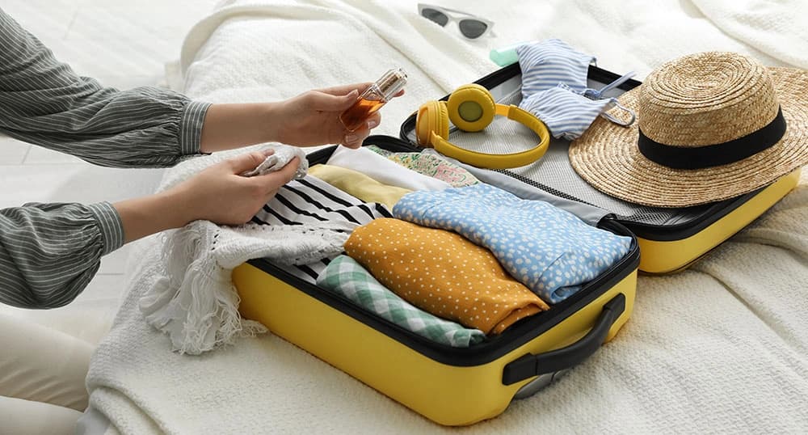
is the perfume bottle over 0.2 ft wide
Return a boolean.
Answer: false
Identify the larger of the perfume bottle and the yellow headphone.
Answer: my pick is the yellow headphone
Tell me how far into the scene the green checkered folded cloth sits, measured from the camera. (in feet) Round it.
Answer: The green checkered folded cloth sits about 5 ft away.
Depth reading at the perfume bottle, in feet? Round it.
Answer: It's 6 ft away.
